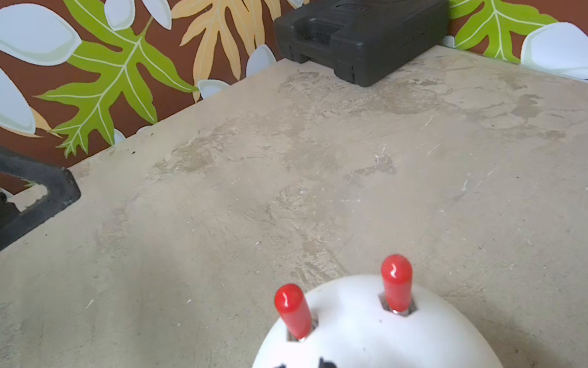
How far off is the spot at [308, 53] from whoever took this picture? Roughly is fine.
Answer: About 56 cm.
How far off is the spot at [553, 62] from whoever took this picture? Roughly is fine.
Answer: About 45 cm.
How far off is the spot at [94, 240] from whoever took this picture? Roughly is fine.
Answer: About 39 cm.
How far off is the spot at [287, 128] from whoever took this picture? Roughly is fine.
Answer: About 46 cm.
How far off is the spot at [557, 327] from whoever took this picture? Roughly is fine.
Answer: About 22 cm.
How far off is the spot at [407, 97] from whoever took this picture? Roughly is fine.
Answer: About 45 cm.
